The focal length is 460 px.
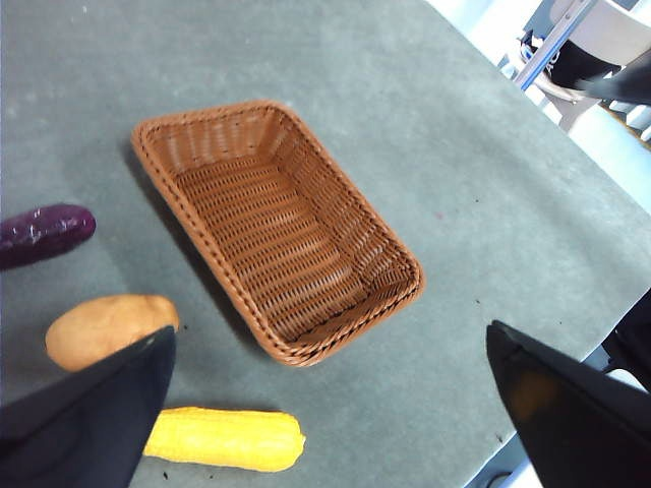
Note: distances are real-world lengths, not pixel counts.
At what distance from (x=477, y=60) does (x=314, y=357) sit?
2.733 feet

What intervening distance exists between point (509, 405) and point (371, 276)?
1.276 ft

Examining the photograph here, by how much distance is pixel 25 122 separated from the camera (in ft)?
1.60

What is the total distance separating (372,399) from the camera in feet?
1.46

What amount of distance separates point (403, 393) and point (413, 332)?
0.07m

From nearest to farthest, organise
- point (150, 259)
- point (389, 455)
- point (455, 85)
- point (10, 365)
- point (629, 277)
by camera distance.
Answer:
point (10, 365) → point (389, 455) → point (150, 259) → point (629, 277) → point (455, 85)

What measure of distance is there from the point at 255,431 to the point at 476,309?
1.054 feet

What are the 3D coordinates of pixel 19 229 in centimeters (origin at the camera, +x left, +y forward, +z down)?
(25.9, 38.4, -1.3)

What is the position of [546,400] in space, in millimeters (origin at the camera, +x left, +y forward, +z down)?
(-47, 103, 34)

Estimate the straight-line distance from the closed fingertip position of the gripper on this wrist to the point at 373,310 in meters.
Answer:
0.30

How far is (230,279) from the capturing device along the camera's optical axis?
396 mm

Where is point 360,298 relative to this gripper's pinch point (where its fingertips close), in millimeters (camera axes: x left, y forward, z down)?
(-30, 368, 31)

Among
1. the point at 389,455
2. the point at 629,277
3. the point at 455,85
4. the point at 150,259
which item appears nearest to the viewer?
the point at 389,455

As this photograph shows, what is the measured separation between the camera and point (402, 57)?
868 mm

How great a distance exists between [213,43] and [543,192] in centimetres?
57.0

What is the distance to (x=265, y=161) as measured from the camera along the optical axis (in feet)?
1.88

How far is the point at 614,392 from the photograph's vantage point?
8.9 centimetres

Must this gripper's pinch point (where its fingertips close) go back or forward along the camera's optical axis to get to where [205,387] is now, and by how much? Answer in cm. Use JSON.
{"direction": "forward", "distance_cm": 26.3}

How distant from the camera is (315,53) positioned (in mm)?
767

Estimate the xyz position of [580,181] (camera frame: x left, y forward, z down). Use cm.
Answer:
(-44.3, 83.3, -11.4)

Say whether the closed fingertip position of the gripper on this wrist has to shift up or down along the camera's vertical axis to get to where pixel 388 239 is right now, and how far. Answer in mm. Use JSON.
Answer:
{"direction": "up", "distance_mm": 33}

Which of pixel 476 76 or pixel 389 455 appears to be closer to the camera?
pixel 389 455

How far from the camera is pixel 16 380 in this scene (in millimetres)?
351

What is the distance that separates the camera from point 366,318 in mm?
417

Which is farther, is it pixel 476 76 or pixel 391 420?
pixel 476 76

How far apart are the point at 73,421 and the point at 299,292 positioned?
0.39m

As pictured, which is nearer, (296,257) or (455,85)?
(296,257)
